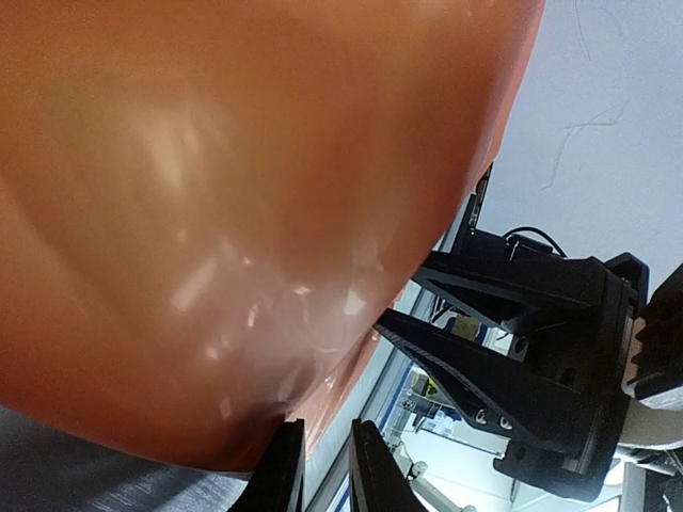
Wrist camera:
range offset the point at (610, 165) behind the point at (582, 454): 0.369 m
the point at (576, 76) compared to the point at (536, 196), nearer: the point at (576, 76)
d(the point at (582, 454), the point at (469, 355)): 0.060 m
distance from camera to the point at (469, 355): 0.112 m
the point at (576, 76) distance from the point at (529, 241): 0.268 m
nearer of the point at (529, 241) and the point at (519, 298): the point at (519, 298)
